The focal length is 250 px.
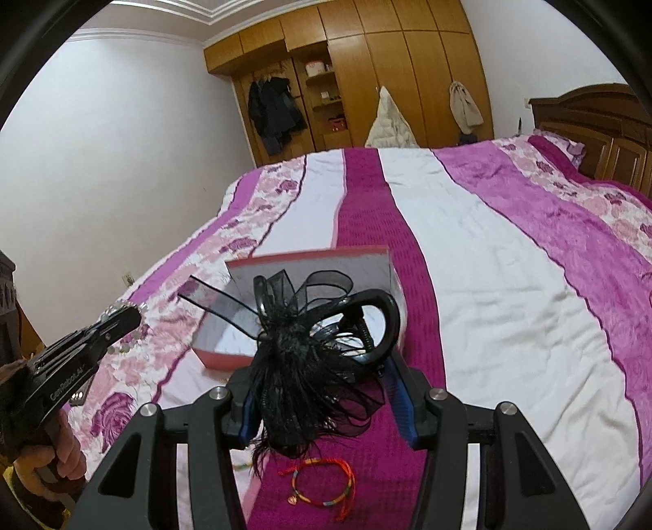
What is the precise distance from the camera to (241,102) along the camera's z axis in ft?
8.368

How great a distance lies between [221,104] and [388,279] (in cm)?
314.0

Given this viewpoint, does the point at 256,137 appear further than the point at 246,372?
Yes

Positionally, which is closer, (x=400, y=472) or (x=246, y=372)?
(x=246, y=372)

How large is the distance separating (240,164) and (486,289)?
10.197 ft

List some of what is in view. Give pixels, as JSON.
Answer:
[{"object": "red braided cord bracelet", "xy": [326, 481]}]

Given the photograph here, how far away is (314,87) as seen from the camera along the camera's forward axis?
2331mm

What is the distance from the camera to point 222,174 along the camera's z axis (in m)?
2.402

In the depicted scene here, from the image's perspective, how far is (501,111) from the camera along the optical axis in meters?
1.546

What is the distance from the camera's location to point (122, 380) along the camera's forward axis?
31.2cm

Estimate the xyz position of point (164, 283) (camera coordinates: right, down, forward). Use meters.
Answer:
(-0.455, 0.000, 0.599)

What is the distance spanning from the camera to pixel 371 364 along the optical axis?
95 mm

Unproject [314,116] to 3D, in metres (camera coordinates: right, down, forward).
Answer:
(-0.142, -2.022, 2.557)

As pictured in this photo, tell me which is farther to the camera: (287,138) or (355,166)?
(287,138)

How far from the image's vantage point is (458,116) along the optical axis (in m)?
1.821

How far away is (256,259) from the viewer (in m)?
0.387

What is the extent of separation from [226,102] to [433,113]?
2.417 meters

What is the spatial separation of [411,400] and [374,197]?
823 mm
